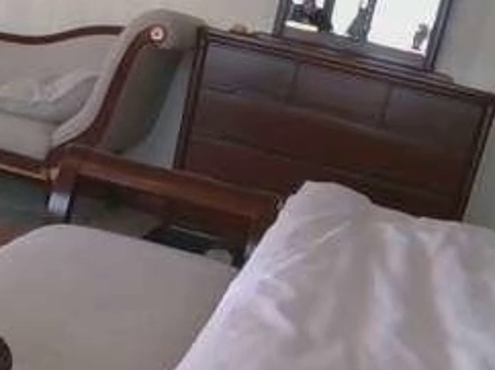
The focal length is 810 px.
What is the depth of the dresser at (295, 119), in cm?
306.7
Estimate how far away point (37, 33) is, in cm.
360.0
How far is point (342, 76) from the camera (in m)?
3.01
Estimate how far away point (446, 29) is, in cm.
334.6
